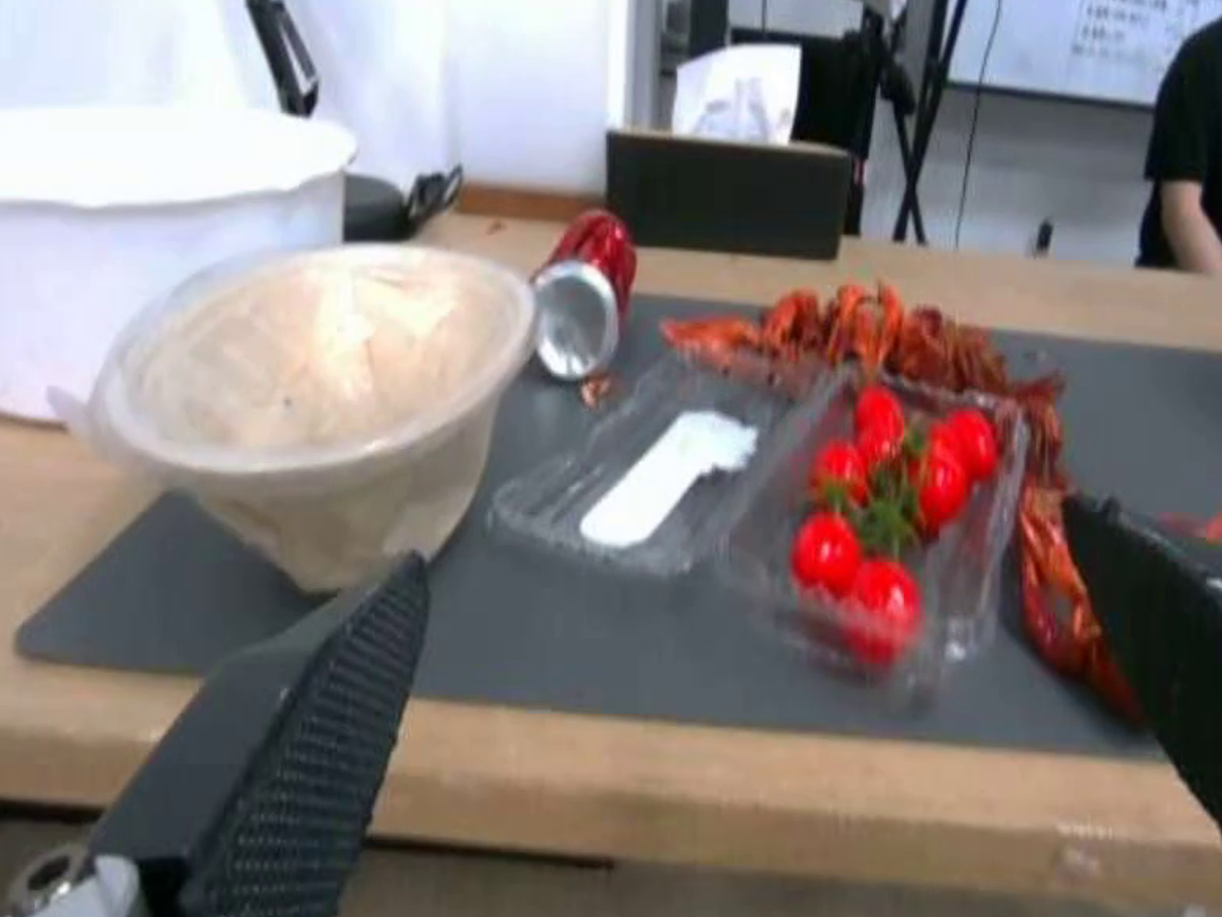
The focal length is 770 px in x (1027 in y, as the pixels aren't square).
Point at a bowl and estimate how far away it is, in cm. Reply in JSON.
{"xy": [307, 386], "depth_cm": 36.1}
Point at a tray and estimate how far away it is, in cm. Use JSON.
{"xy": [882, 516], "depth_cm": 33.3}
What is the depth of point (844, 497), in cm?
34.1
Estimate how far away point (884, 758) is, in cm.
25.8
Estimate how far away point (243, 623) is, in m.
0.291
